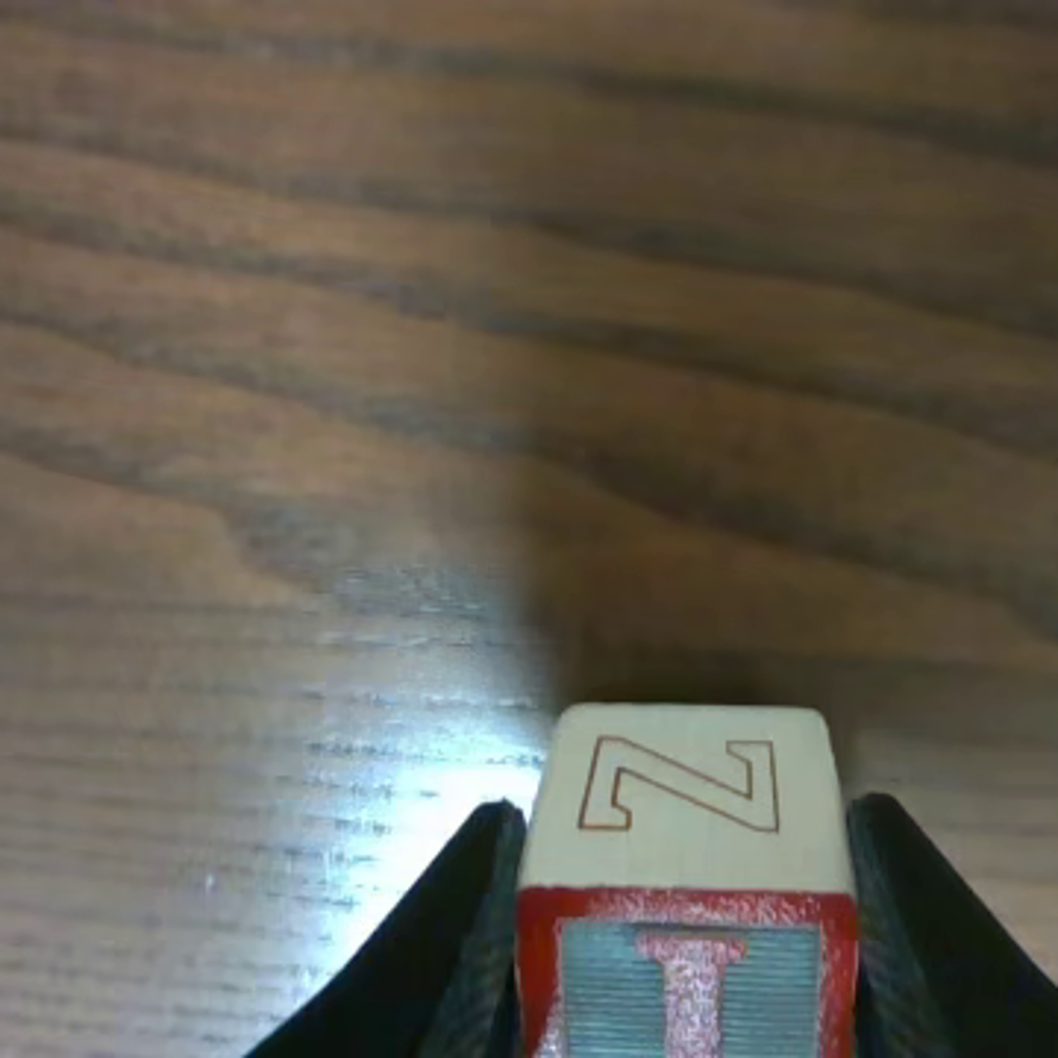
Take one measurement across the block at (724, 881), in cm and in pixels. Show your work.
Actual size ~ 2.7 cm
Opposite edges: (521, 881), (853, 881)
Size in the image = 853 - 521 = 332 px
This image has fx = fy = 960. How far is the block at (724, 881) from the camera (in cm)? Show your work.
Depth = focal length * actual size / size in the image = 960 * 2.7 / 332 = 7.8 cm
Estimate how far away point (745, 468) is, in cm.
11.0
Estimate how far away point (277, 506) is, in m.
0.113
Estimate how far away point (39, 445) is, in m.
0.113
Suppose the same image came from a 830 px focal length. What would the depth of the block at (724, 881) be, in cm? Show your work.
Depth = focal length * actual size / size in the image = 830 * 2.7 / 332 = 6.8 cm
